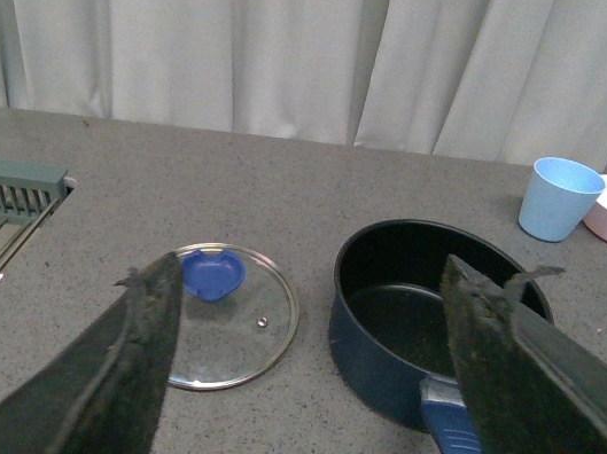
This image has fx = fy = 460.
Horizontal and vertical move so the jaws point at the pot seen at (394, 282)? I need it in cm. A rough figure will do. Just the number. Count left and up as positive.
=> [-12, -25]
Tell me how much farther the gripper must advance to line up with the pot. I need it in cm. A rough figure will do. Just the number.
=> 28
